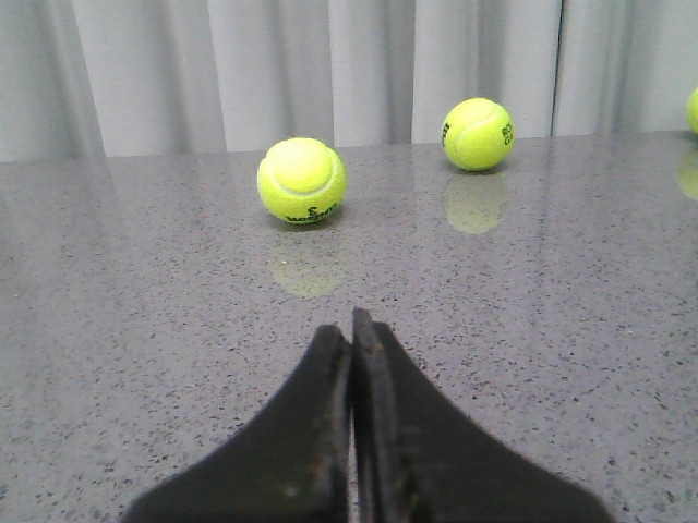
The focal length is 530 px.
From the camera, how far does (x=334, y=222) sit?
417 millimetres

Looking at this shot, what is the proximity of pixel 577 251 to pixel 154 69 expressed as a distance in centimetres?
51.3

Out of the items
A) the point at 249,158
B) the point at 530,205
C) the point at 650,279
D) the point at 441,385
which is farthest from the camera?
the point at 249,158

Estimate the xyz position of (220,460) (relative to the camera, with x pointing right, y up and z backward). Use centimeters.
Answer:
(-1.6, -2.8, -6.7)

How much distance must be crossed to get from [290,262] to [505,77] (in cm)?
38.9

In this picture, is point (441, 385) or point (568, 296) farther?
point (568, 296)

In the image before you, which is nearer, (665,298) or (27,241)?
(665,298)

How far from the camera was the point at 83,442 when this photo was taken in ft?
0.721

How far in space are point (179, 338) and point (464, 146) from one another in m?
0.313

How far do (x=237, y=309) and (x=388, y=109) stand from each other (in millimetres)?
398

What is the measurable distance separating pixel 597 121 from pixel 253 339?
0.513 metres

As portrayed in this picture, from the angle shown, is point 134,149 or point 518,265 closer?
point 518,265

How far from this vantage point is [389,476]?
0.073m

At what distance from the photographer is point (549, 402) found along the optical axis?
22.3cm

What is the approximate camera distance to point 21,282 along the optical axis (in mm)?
360

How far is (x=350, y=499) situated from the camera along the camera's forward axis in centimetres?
18.3

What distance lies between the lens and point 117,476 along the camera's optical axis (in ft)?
0.662

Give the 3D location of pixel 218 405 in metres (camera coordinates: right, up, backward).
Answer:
(-0.057, -0.074, -0.234)

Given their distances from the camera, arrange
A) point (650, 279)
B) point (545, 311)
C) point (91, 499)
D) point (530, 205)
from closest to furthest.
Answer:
point (91, 499) → point (545, 311) → point (650, 279) → point (530, 205)

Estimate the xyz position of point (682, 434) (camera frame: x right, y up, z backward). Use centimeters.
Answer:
(12.5, -7.4, -20.3)

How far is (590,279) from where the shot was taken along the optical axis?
0.312 meters

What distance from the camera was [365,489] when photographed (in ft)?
0.328

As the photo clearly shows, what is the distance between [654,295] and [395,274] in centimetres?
14.3
